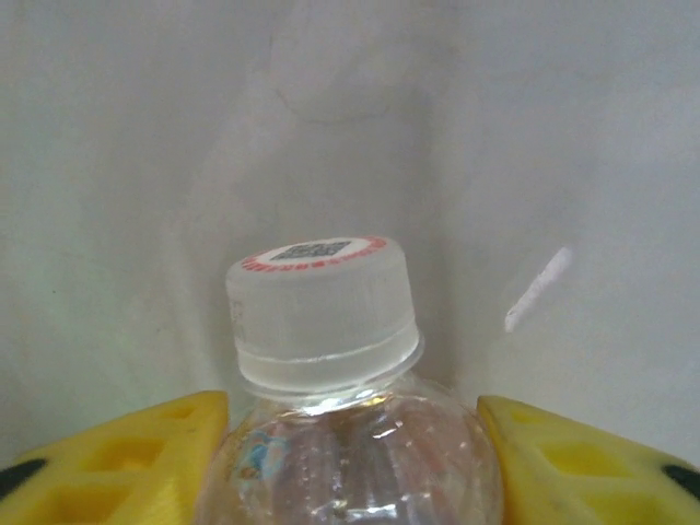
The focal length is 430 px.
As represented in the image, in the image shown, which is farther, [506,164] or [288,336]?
[506,164]

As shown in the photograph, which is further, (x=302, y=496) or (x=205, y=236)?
(x=205, y=236)

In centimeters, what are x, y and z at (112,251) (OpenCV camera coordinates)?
(-5.5, -0.3, 10.0)

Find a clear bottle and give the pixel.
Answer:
(328, 361)

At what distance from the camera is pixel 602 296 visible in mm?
101

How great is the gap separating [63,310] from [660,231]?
0.142 m

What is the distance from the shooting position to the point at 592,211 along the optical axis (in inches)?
3.76

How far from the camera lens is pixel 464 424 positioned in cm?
7.8

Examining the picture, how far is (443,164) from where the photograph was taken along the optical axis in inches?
3.68

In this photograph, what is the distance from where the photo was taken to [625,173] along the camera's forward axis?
0.093 m

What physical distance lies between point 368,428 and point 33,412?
0.315 ft

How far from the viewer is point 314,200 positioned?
96 mm

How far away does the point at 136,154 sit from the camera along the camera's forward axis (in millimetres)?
94

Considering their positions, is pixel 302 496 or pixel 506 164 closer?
pixel 302 496

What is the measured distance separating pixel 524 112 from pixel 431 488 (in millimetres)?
75

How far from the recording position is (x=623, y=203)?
0.311 feet

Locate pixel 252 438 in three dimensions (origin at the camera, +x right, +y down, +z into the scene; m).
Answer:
(-0.016, 0.030, 0.073)

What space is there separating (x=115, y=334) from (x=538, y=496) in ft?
0.319
